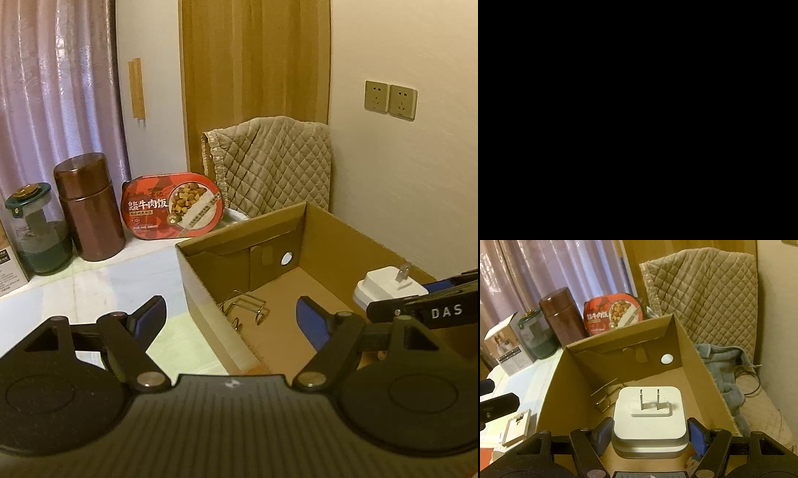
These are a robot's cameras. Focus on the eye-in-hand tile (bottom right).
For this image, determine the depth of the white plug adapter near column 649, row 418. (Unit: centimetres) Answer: The white plug adapter near column 649, row 418 sits about 12.5 centimetres away.
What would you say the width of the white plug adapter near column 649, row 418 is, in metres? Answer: It measures about 0.049 metres.
